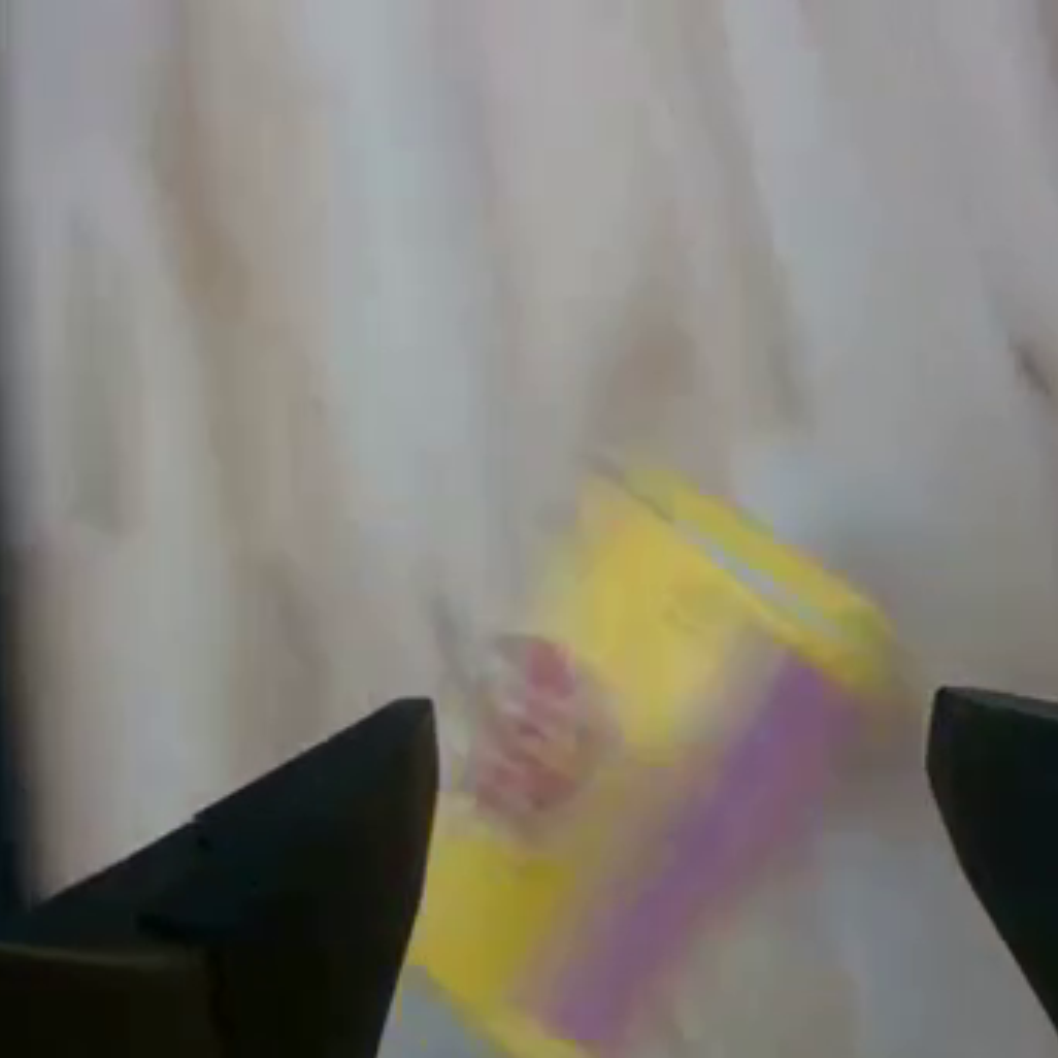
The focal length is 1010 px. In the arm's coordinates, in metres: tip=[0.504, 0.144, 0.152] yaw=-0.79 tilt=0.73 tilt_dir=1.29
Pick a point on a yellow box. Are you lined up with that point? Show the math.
Yellow box: pixel (638, 744)
Where the gripper would land, going straight down: (692, 744)
Offset right in the picture ≈ -0.006 m
Offset up in the picture ≈ 0.001 m
Picture right, in the arm's axes = (cos(yaw), sin(yaw)) = (cos(-0.79), sin(-0.79)) = (0.704, -0.710)
Picture up, in the arm's axes = (-sin(yaw), cos(yaw)) = (0.710, 0.704)
Move = offset right × picture right + offset up × picture up = -0.006 × (0.704, -0.710) + 0.001 × (0.710, 0.704) = (-0.004, 0.005) m
Goal = tip + move = (0.504, 0.144) + (-0.004, 0.005) = (0.500, 0.149) m
Length of the move = √((-0.004)² + 0.005²) = 0.006 m
Lined up (within 0.02 m)? 0.006 < 0.02, so yes
